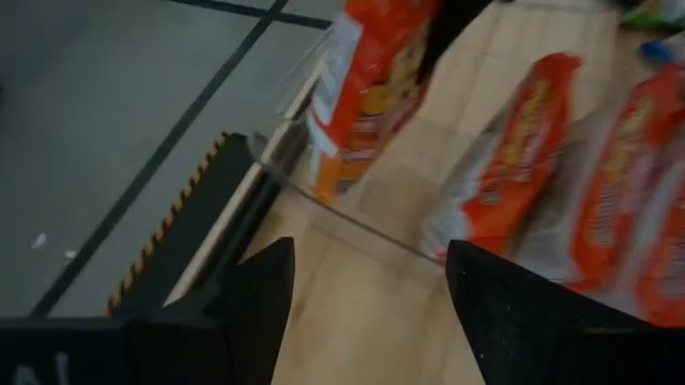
How much further from the lens than the spot at pixel (532, 174) is the spot at pixel (26, 22)? Use centimeters. Round it. Just the number.
=> 197
Compared with the spot at pixel (254, 48), is the spot at pixel (505, 229) closer to the camera? Yes or no?
=> Yes.
How far is the spot at pixel (26, 22) located from the spot at pixel (579, 266)? Use centimeters. Round it. Just the number.
=> 310
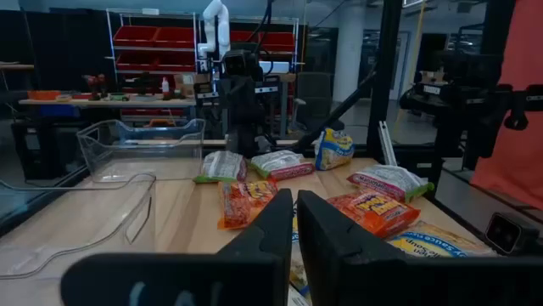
How much further from the lens than the spot at pixel (43, 225) is the spot at pixel (311, 114)? Use centimeters. Round it. Just the number.
=> 328
Compared with the spot at pixel (47, 224), is the spot at pixel (297, 30) closer to the camera? Yes or no?
=> No.
How far is the spot at pixel (47, 224) located from the spot at pixel (415, 27)? Use centimeters. Round it. Just the number.
=> 471
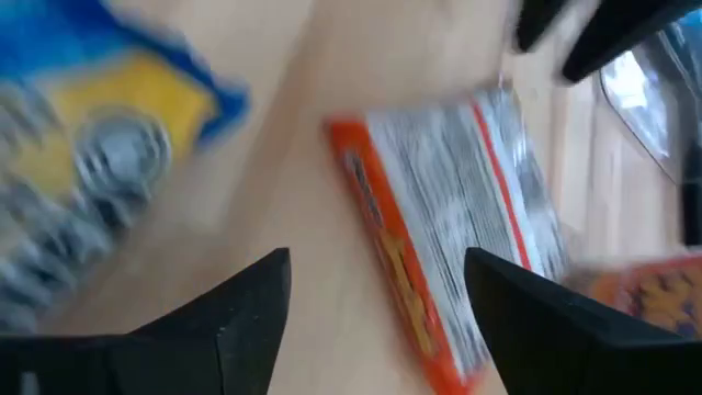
How much further from the lens than the spot at pixel (195, 173) is the spot at pixel (377, 112)? Use centimeters. Round it. Just the number.
=> 5
Compared with the spot at pixel (626, 71), is the spot at pixel (501, 343) closer to the camera? Yes or no?
=> Yes.
How far is the spot at pixel (195, 173) located from the spot at pixel (626, 71)? Use centimeters. Round it. Just the number.
=> 48
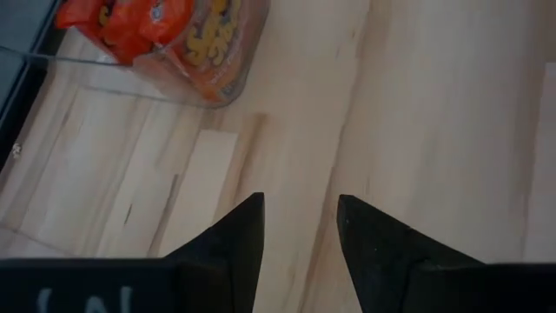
How much further from the lens than the spot at pixel (99, 269) is the spot at pixel (381, 189)? Use centimeters. Round it. Just the number.
=> 19
Compared with the spot at pixel (285, 29), is the spot at pixel (165, 41) closer to the camera? Yes or no?
=> Yes.
How far is the spot at pixel (285, 29) located from the spot at pixel (331, 106)? Use centimeters. Round it. Just the number.
=> 10
